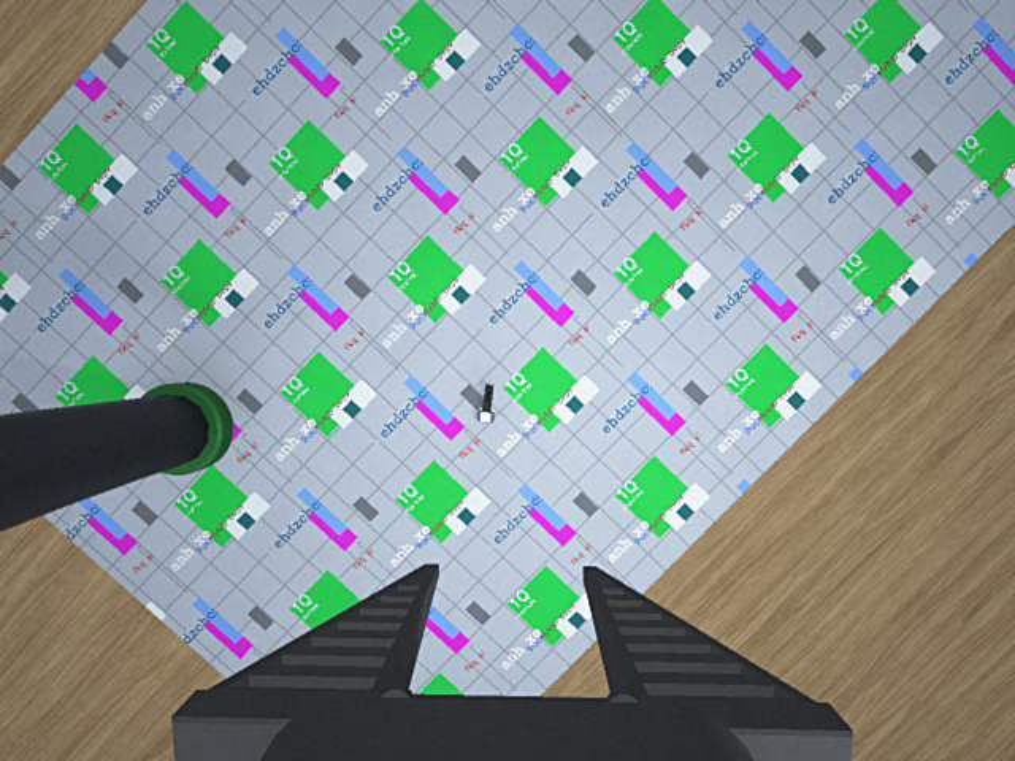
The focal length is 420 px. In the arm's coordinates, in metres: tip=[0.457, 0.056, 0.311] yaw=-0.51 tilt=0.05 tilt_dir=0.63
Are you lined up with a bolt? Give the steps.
Bolt: at (487, 406)
Going straight down, the gripper lands at: (506, 420)
Gap right in the image ~ -0.019 m
Gap up in the image ~ 0.015 m
Image right, in the arm's axes = (cos(yaw), sin(yaw)) = (cos(-0.51), sin(-0.51)) = (0.873, -0.488)
Image up, in the arm's axes = (-sin(yaw), cos(yaw)) = (0.488, 0.873)
Move = gap right * image right + gap up * image up = -0.019 * (0.873, -0.488) + 0.015 * (0.488, 0.873) = (-0.009, 0.022) m
Target = tip + move = (0.457, 0.056) + (-0.009, 0.022) = (0.448, 0.078) m
Distance to move = sqrt((-0.009)**2 + 0.022**2) = 0.024 m
Lined up (within 0.02 m)? 0.024 >= 0.02, so no
